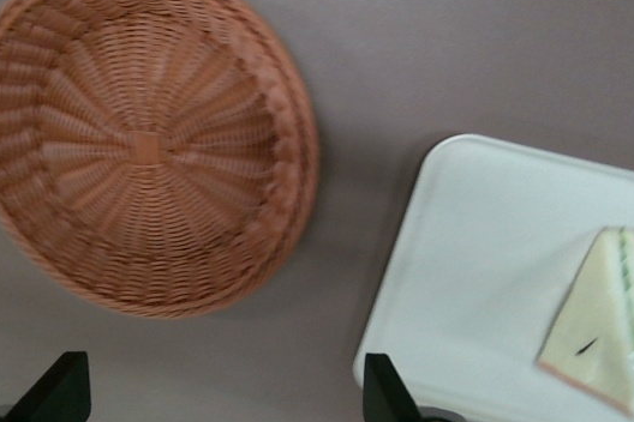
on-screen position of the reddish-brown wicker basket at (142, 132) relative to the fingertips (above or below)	Above.
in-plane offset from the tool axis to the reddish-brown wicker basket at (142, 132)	Left: 93mm, up: 77mm.
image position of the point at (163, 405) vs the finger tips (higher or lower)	Lower.
